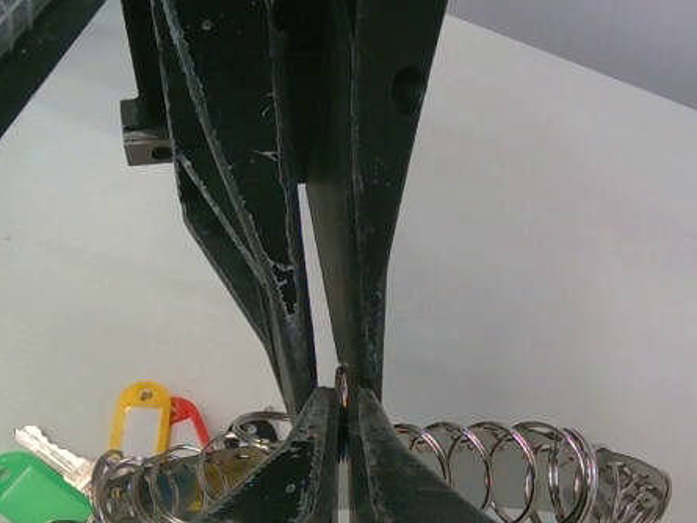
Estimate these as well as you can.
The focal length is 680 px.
1. In this photo, which edge of the green tag at pixel column 30, row 494 faces toward the yellow-tagged key at pixel column 140, row 423: left or right?
right
2. Swinging the camera left or right: which one points it more at the green tag at pixel column 30, row 494?
left
3. Which direction in the camera image, right or left, would you advise sending the gripper so it ends up nearer the yellow-tagged key at pixel column 140, row 423?
left
